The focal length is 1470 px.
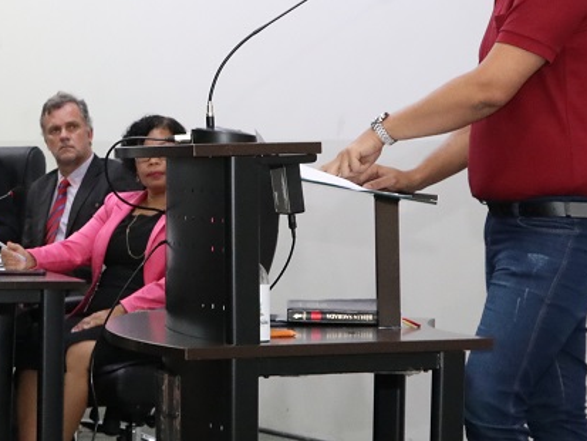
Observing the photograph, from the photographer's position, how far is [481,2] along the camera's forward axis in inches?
182

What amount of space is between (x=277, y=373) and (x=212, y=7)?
3.24 m

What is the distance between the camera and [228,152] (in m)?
2.53

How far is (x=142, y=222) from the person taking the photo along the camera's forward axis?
437cm

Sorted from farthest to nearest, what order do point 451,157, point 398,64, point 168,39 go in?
point 168,39 → point 398,64 → point 451,157

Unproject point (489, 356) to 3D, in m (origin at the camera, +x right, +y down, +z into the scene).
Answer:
(0.36, 0.25, 2.76)

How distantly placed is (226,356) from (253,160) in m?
0.35

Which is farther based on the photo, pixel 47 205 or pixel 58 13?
pixel 58 13

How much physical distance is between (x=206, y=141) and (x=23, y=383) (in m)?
1.83

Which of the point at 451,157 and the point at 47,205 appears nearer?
the point at 451,157

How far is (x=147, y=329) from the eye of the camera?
9.15 ft

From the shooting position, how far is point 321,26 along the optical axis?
17.1 ft

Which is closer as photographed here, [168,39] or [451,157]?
[451,157]

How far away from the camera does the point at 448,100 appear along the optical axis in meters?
2.62

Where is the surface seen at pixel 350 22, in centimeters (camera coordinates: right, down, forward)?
(19, -68, 508)

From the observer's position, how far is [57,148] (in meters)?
4.94

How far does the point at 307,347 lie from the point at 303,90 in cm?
284

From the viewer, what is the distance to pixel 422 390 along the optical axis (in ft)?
16.3

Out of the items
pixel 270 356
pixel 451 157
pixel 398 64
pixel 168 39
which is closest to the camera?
pixel 270 356

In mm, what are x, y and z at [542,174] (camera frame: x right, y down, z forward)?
(447, -84, 2730)

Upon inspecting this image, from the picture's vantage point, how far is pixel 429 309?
4.87 m

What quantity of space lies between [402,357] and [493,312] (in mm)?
255

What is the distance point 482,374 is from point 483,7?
210 cm
